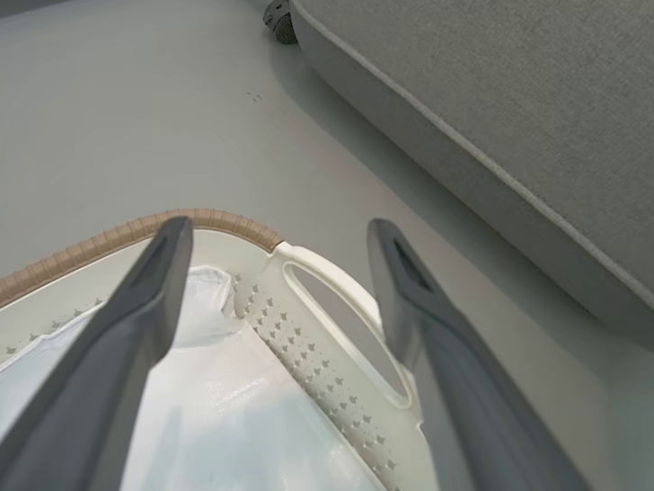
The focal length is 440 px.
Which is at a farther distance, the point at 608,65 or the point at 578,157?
the point at 578,157

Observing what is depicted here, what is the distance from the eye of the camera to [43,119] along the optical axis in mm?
407

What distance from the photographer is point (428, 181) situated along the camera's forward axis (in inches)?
20.75

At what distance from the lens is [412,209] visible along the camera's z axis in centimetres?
50.1

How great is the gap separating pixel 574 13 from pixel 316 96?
31.0cm

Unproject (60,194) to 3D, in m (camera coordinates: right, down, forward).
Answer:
(-0.246, -0.046, 0.377)

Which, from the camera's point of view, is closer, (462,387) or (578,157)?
(462,387)

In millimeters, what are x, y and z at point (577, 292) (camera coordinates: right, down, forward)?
(226, 42, 433)

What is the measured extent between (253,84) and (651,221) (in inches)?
16.13

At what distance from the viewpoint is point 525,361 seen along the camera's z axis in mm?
446

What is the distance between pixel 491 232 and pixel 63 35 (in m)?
0.55

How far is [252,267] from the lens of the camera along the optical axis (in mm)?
260

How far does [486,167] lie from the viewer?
39.6 cm

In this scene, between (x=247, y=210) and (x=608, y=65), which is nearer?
(x=608, y=65)

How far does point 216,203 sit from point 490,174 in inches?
9.92

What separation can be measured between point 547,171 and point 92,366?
0.37m

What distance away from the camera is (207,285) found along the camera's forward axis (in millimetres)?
275

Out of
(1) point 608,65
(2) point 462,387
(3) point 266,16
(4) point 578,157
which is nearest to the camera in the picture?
(2) point 462,387

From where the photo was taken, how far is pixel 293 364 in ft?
0.98

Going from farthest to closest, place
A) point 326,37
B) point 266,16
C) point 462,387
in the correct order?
1. point 266,16
2. point 326,37
3. point 462,387

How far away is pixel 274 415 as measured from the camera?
0.942ft

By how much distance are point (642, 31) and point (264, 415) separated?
0.33 m

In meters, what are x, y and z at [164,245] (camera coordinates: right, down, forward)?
(-0.034, 0.000, 0.090)
